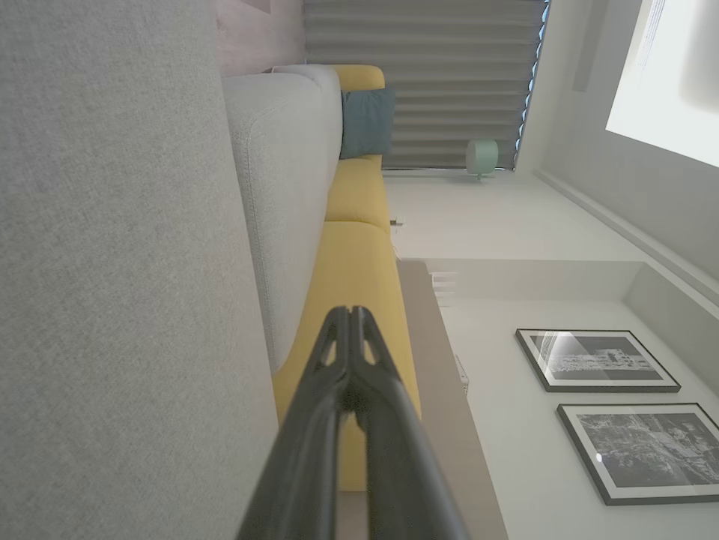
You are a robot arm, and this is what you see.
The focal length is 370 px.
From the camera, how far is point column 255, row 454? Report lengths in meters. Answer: 0.41 meters
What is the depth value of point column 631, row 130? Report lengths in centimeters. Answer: 262 centimeters
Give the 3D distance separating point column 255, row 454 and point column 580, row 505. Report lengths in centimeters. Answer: 129 centimeters
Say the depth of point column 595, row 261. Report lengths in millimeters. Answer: 2148 millimeters
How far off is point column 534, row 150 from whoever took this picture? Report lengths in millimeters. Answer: 3651 millimeters
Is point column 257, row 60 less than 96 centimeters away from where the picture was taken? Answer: no
